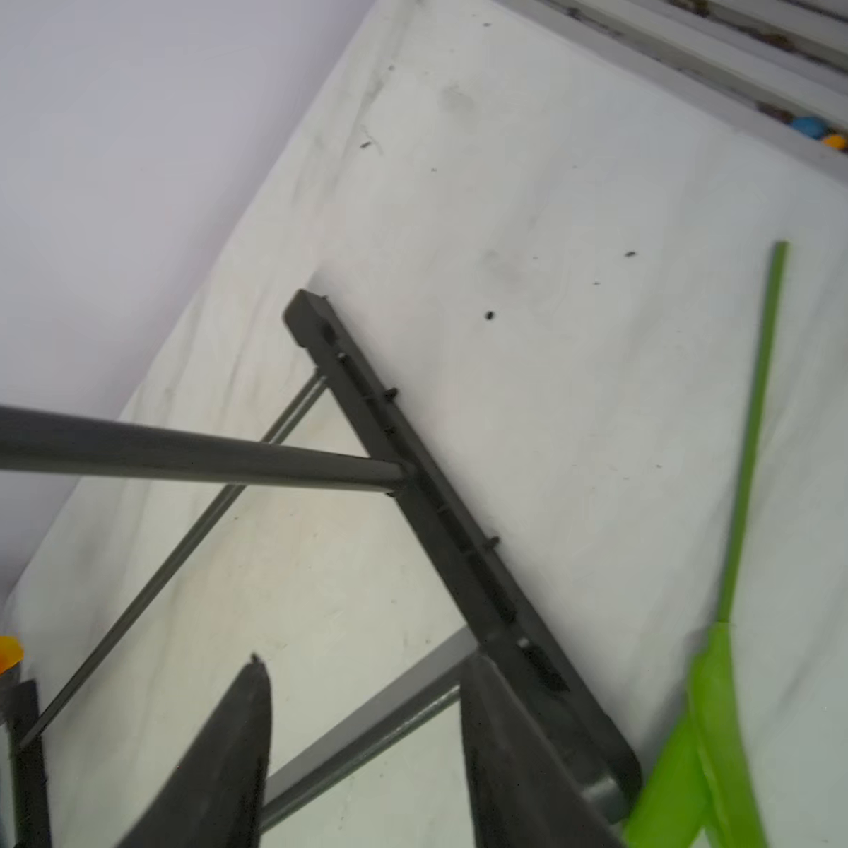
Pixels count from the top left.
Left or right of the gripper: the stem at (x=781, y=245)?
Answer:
right
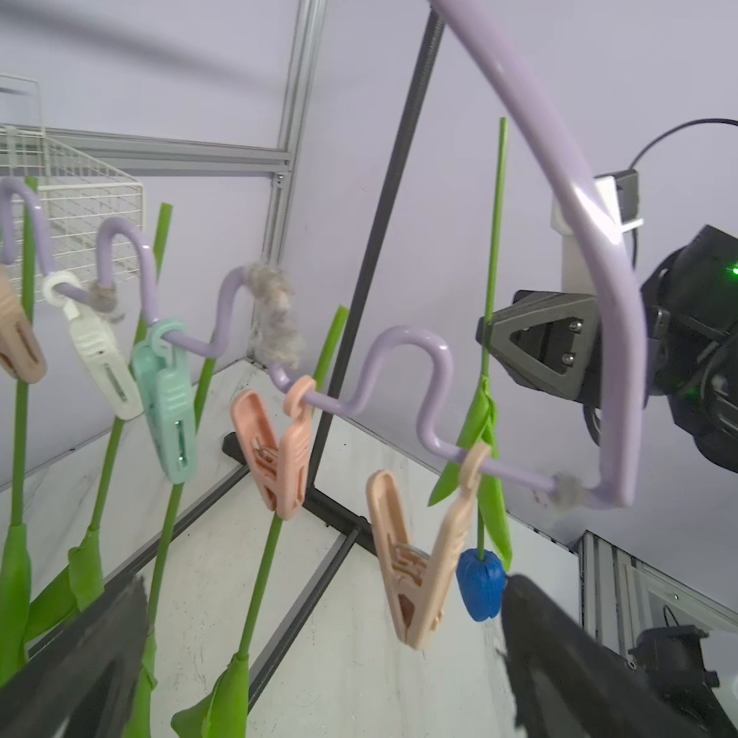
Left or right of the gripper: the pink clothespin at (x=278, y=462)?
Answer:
left
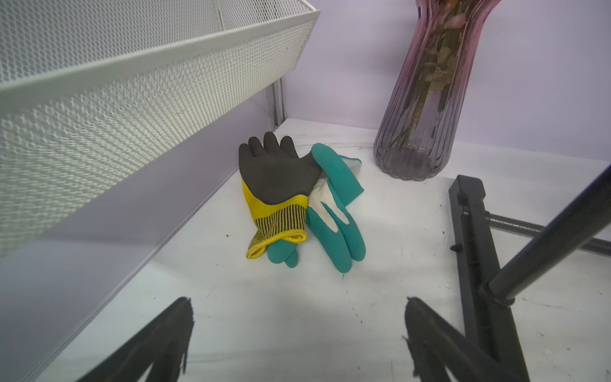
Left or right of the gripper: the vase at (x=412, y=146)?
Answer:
right
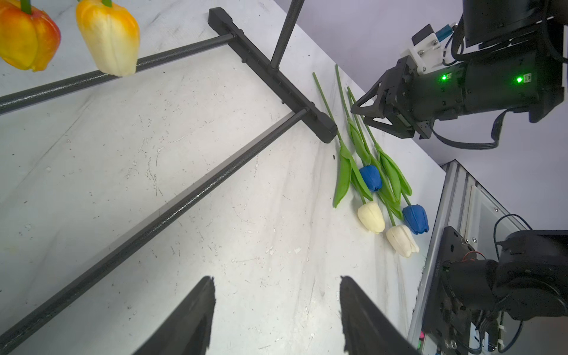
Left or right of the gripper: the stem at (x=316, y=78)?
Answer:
right
